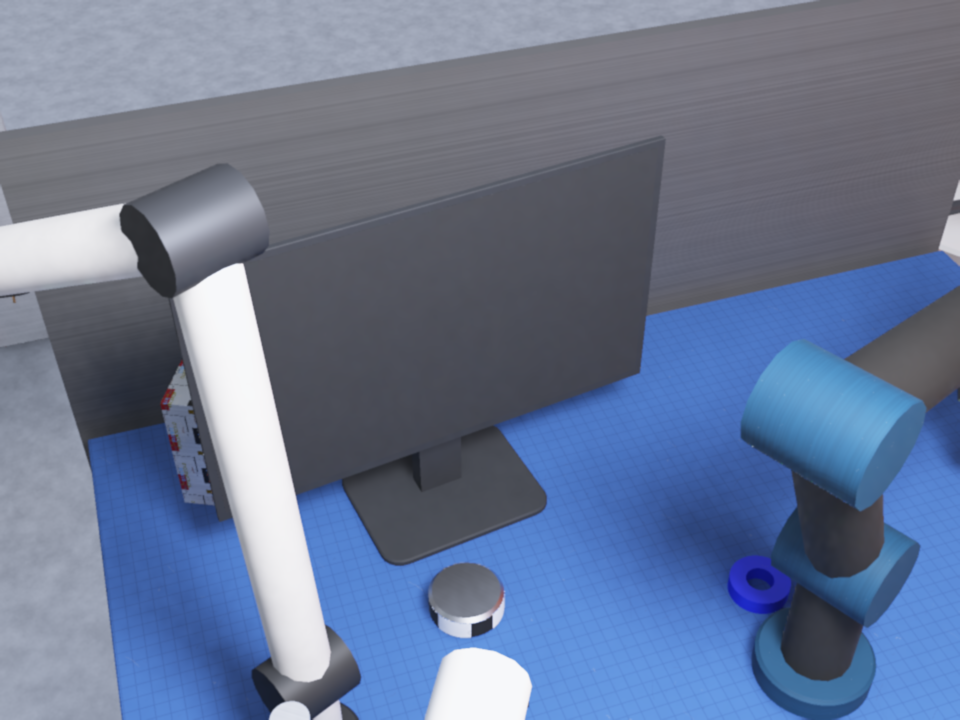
Input: Checking: how far is the monitor @ <449, 341> from my camera right now, in m? A rough figure will do.
Output: 1.3
Input: From the camera, how far is the surface at <731, 681>, in m? A rough figure will do.
Output: 1.3
Input: What's the depth of the can @ <466, 600> in this frame, in m? A rough figure will do.
Output: 1.3
Input: Please tell me the depth of the surface at <902, 380> as seen from the camera. (in m) A rough figure will do.
Output: 1.0
Input: Tell me how far into the scene the surface at <454, 336> sits, measured from the camera. (in m) A rough figure will do.
Output: 1.3
Input: Is the distance from the camera to the surface at <844, 691> greater than the distance to the surface at <513, 478>?
Output: No
Input: Roughly how far is the surface at <902, 380> from the can @ <466, 600> in the actual scene, in m? A rough figure will do.
Output: 0.6
Input: Need depth of the surface at <20, 557> from the camera. (in m) A rough figure will do.
Output: 2.6
